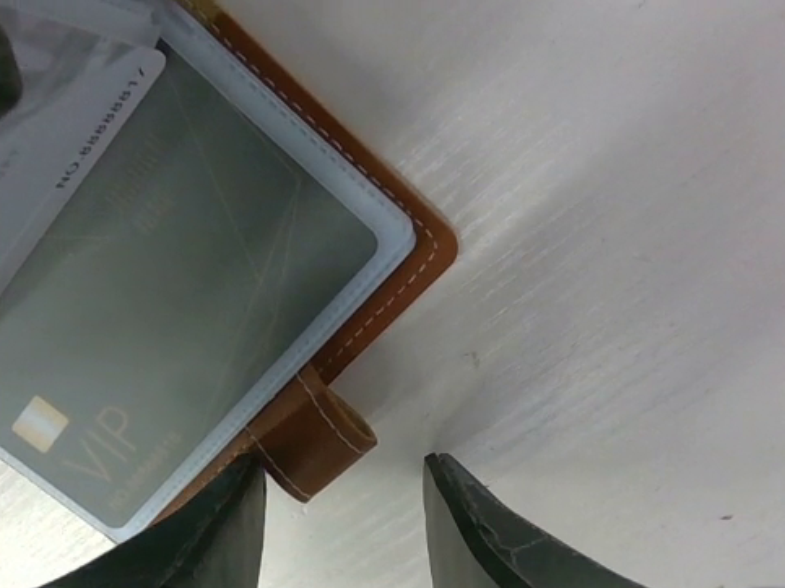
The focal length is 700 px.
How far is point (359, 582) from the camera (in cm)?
17.2
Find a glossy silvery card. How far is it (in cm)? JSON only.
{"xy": [225, 239], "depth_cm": 12.8}
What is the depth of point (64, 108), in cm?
10.0
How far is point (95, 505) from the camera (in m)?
0.151
